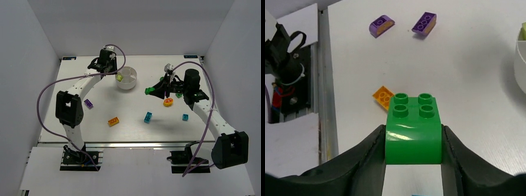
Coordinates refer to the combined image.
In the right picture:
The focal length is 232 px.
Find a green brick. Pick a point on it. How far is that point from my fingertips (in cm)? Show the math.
Where the fingertips would meet: pixel (414, 131), depth ≈ 14.9 cm
Green brick: pixel (413, 141), depth ≈ 12.7 cm
Ahead = object depth - fingertip depth = 12.7 - 14.9 = -2.2 cm
Right of the fingertips ≈ 0.0 cm
Down from the fingertips ≈ 0.3 cm
Straight-line distance = √(ahead² + right² + down²) = √((-2.2)² + 0.0² + 0.3²) = 2.2 cm
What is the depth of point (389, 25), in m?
0.587
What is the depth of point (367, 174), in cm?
9.0
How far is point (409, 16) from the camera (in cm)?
59.9
